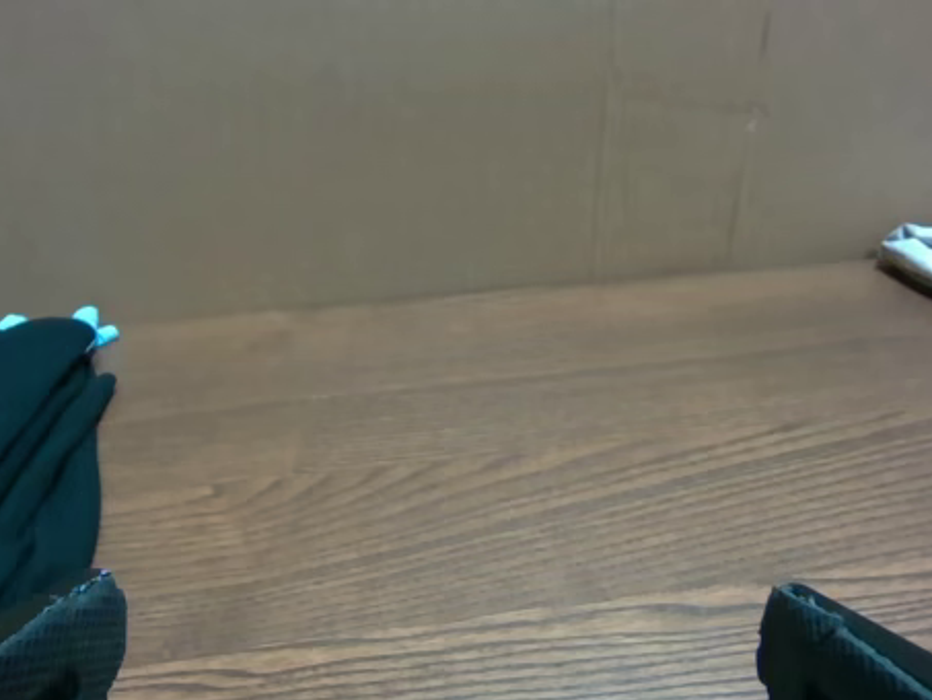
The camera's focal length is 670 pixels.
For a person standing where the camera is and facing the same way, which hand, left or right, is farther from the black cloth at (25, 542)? right
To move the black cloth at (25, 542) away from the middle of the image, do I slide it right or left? left
